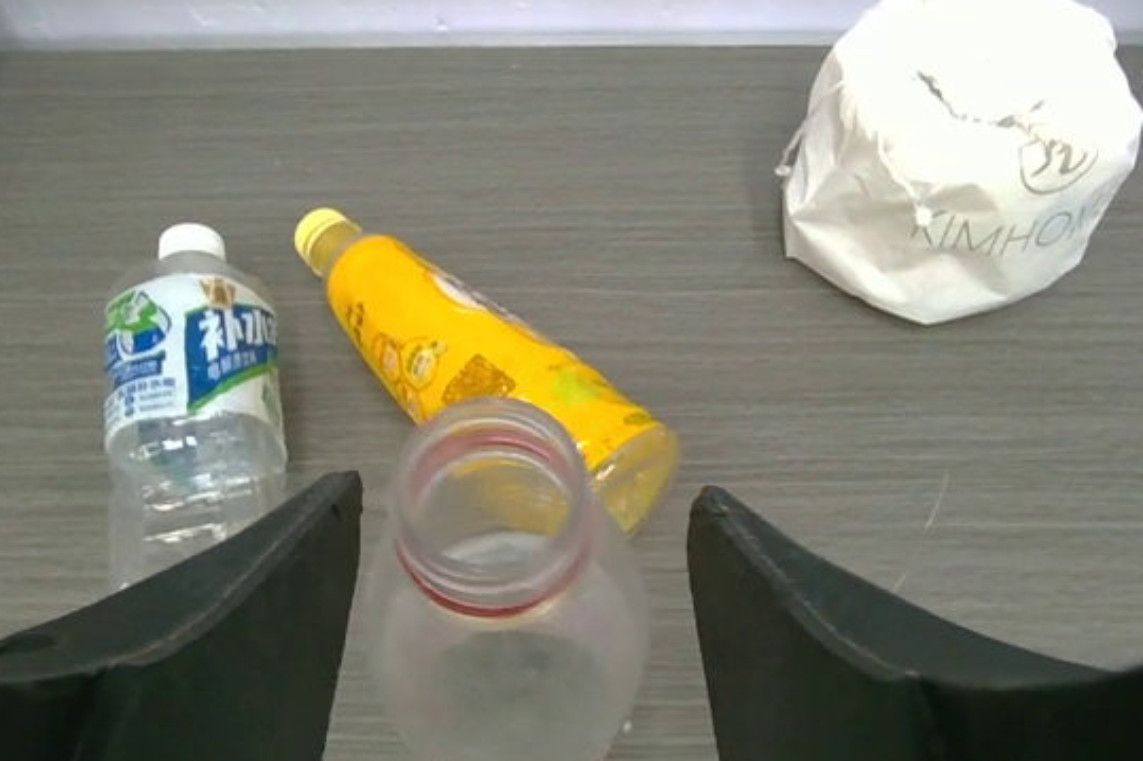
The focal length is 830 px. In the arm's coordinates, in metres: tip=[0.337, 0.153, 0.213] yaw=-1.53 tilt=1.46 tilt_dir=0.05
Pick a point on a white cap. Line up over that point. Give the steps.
White cap: at (189, 234)
Where the gripper would land: (520, 503)
Offset right in the image ≈ -0.169 m
Offset up in the image ≈ 0.208 m
Image right, in the arm's axes = (cos(yaw), sin(yaw)) = (cos(-1.53), sin(-1.53)) = (0.041, -0.999)
Image up, in the arm's axes = (-sin(yaw), cos(yaw)) = (0.999, 0.041)
Move = offset right * image right + offset up * image up = -0.169 * (0.041, -0.999) + 0.208 * (0.999, 0.041) = (0.201, 0.177) m
Target = tip + move = (0.337, 0.153) + (0.201, 0.177) = (0.538, 0.330) m
Distance to move = sqrt(0.201^2 + 0.177^2) = 0.268 m
Lined up already (within 0.02 m)? 0.268 >= 0.02, so no
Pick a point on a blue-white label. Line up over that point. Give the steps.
Blue-white label: at (189, 340)
Where the gripper would land: (520, 503)
Offset right in the image ≈ -0.146 m
Offset up in the image ≈ 0.136 m
Image right, in the arm's axes = (cos(yaw), sin(yaw)) = (cos(-1.53), sin(-1.53)) = (0.041, -0.999)
Image up, in the arm's axes = (-sin(yaw), cos(yaw)) = (0.999, 0.041)
Move = offset right * image right + offset up * image up = -0.146 * (0.041, -0.999) + 0.136 * (0.999, 0.041) = (0.130, 0.151) m
Target = tip + move = (0.337, 0.153) + (0.130, 0.151) = (0.467, 0.304) m
Distance to move = sqrt(0.130^2 + 0.151^2) = 0.199 m
Lined up already (within 0.02 m)? 0.199 >= 0.02, so no
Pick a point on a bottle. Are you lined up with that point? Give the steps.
Bottle: at (196, 446)
Where the gripper would land: (520, 503)
Offset right in the image ≈ -0.135 m
Offset up in the image ≈ 0.089 m
Image right, in the arm's axes = (cos(yaw), sin(yaw)) = (cos(-1.53), sin(-1.53)) = (0.041, -0.999)
Image up, in the arm's axes = (-sin(yaw), cos(yaw)) = (0.999, 0.041)
Move = offset right * image right + offset up * image up = -0.135 * (0.041, -0.999) + 0.089 * (0.999, 0.041) = (0.083, 0.139) m
Target = tip + move = (0.337, 0.153) + (0.083, 0.139) = (0.420, 0.292) m
Distance to move = sqrt(0.083^2 + 0.139^2) = 0.162 m
Lined up (within 0.02 m)? 0.162 >= 0.02, so no
